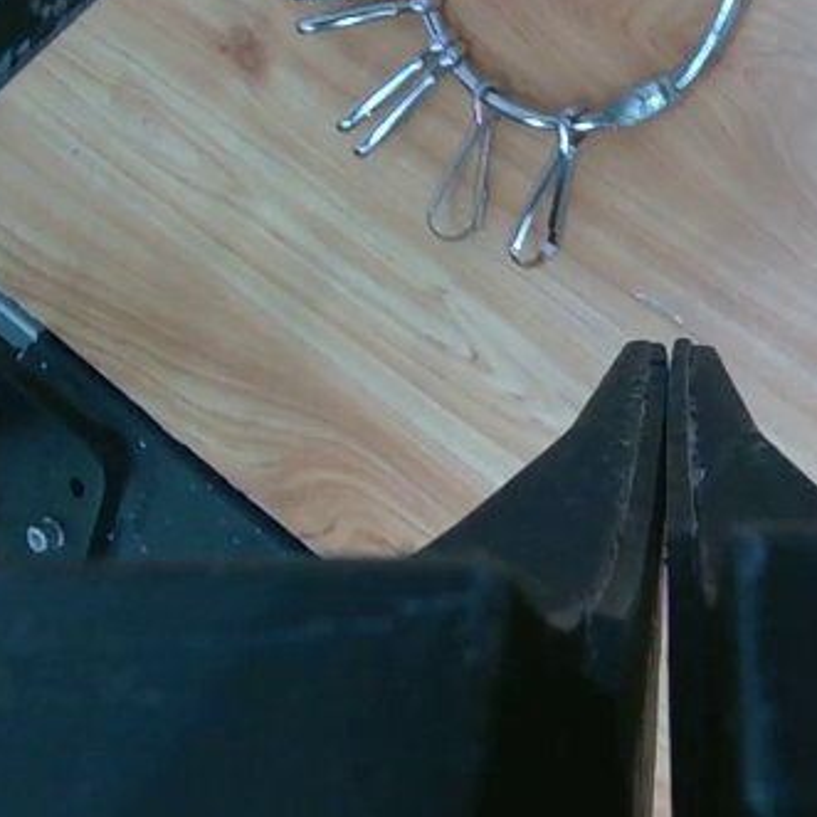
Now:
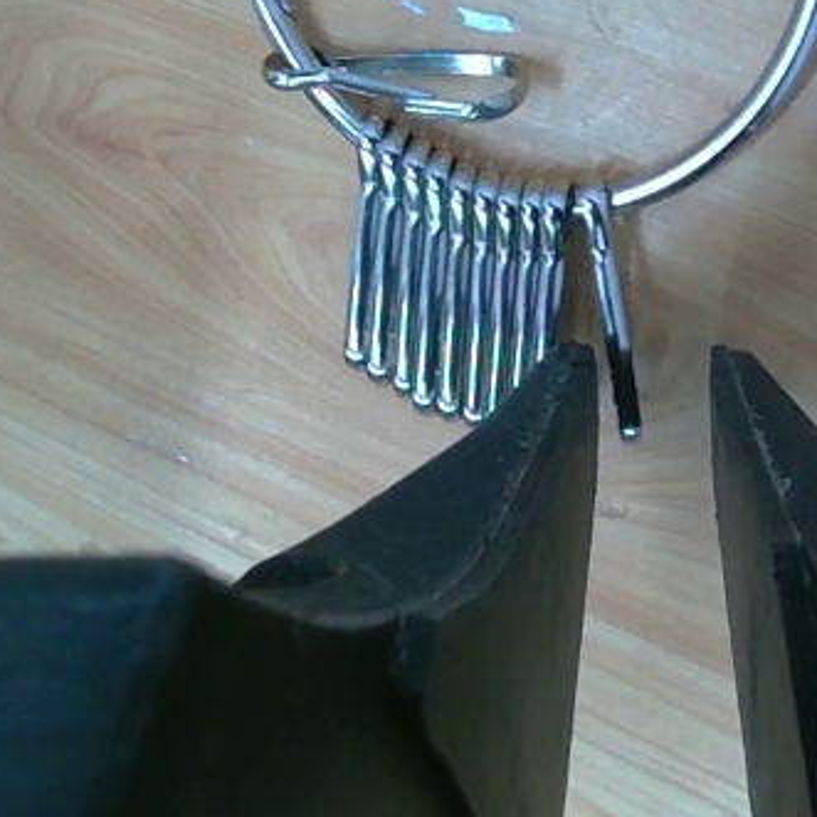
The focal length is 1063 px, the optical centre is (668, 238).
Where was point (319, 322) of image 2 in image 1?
out of view
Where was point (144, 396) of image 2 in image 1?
[662, 261]
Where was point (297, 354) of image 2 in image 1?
[813, 244]
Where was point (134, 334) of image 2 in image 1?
[672, 209]
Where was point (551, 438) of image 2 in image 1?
on the gripper
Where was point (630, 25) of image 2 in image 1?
out of view
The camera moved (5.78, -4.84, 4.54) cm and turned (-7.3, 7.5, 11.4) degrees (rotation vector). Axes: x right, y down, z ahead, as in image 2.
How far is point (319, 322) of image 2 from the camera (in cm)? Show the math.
Same point in image 1: out of view, so can't triangulate
Estimated depth: about 16.8 cm
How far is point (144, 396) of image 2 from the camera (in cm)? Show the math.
Same point in image 1: (662, 261)
Lens distortion: small
With the camera's turn undone = (662, 261) rotated by (7.3, -7.5, -11.4) degrees = (513, 140)
Disparity in x = 513 - 144 = 369 px
Pixels from centre = 513 - 668 = -155 px
Depth = (focal length * move right - pixels from centre * move ahead) / disparity = (1063 * 5.78 - (-155) * 4.54) / 369 = (6144.14 - (-703.7)) / 369 = 6847.84 / 369 = 18.6 cm
